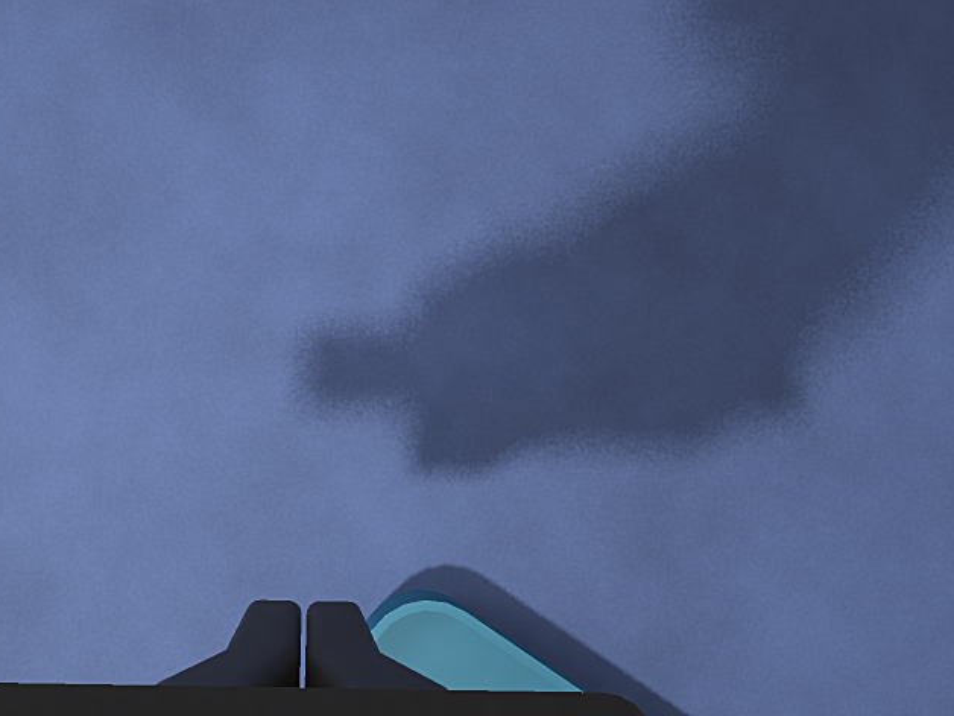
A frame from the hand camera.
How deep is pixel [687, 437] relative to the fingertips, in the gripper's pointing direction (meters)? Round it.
0.09 meters.
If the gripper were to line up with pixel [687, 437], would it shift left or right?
Right.
